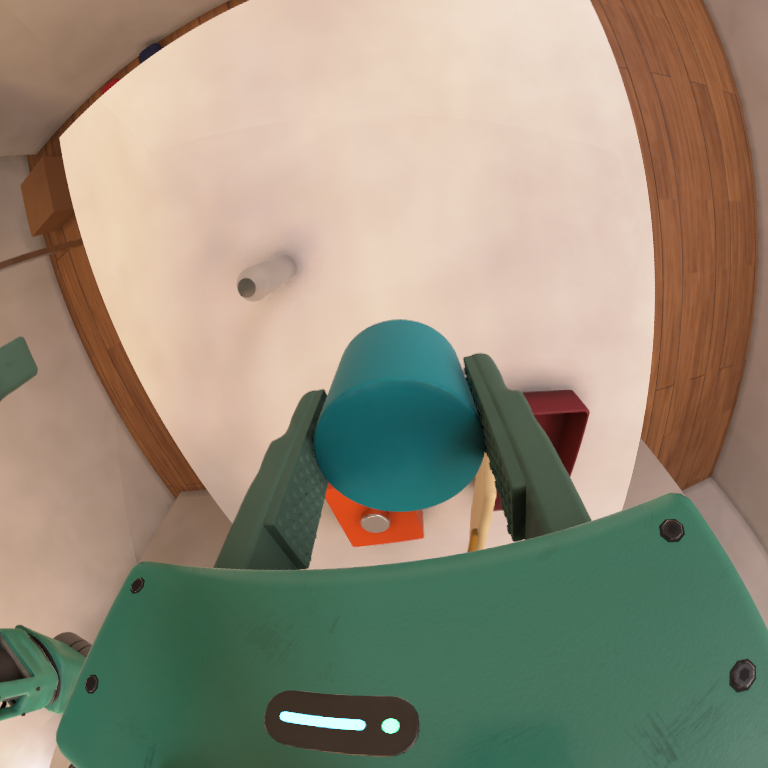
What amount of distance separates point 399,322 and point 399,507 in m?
0.073

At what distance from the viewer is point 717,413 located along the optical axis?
4.473 ft

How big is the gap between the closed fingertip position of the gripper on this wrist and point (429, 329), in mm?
27

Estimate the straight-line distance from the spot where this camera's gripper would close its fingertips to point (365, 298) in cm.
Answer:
22.7

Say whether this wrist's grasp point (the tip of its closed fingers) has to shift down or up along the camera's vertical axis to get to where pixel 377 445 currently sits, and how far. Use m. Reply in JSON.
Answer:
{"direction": "down", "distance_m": 0.018}

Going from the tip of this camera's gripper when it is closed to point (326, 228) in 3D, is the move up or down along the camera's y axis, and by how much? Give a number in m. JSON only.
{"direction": "up", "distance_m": 0.158}

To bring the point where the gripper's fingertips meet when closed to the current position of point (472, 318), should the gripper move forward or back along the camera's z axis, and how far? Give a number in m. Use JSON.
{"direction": "forward", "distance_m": 0.212}

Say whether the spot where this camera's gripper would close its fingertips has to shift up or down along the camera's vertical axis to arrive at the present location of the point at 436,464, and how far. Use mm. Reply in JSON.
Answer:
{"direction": "down", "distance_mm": 25}

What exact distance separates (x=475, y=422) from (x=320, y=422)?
47 mm

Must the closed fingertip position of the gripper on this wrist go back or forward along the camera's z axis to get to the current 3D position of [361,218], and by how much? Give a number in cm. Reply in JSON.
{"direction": "forward", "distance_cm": 16.7}

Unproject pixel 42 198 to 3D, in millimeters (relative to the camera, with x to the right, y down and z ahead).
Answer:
(-1500, -815, 797)

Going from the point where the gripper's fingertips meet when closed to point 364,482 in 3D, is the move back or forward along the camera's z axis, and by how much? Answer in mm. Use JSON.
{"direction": "back", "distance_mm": 32}

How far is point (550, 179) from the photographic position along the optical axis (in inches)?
11.02

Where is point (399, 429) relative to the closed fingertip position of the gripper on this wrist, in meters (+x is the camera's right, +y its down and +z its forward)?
(-0.002, 0.013, -0.043)

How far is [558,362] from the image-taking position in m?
0.376

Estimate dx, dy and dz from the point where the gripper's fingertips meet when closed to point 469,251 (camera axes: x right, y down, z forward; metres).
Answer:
(0.081, -0.136, 0.178)

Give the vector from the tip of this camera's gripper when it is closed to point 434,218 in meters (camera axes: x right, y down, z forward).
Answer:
(0.044, -0.165, 0.164)

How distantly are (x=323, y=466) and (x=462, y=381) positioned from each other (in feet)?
0.179

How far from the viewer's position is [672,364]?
1247 millimetres

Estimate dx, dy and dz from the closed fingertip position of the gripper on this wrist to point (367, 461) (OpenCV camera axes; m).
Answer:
(-0.012, 0.024, -0.037)
